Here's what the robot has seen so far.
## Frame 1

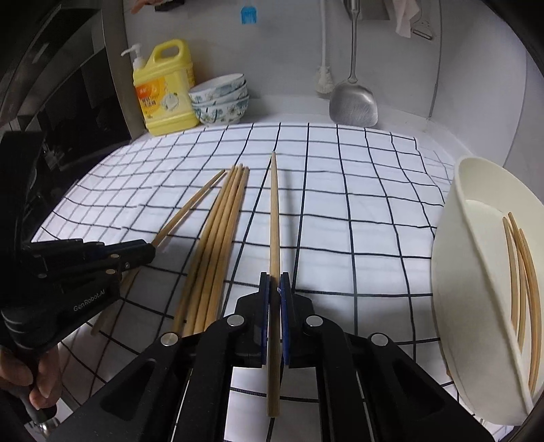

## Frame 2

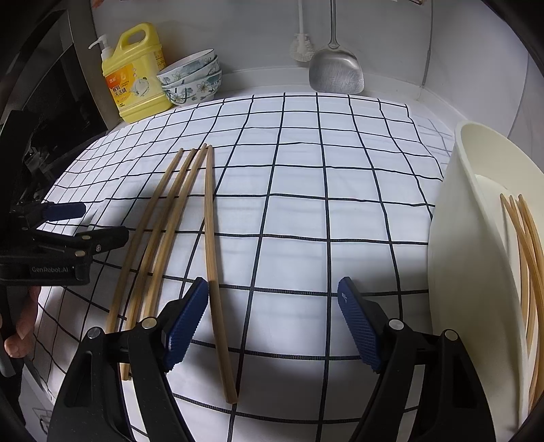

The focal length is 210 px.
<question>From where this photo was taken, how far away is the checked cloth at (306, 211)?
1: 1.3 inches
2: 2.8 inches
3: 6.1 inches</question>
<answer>3</answer>
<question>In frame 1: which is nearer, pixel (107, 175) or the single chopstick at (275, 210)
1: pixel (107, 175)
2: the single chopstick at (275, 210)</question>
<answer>2</answer>
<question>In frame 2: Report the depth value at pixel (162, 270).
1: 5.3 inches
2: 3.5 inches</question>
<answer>1</answer>
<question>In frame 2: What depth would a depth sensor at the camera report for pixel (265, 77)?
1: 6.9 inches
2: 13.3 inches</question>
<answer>2</answer>
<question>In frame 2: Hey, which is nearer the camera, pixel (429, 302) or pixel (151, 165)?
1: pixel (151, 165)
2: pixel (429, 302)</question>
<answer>2</answer>
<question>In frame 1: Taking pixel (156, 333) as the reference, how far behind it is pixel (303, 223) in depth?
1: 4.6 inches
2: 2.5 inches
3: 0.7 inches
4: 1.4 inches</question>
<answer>2</answer>
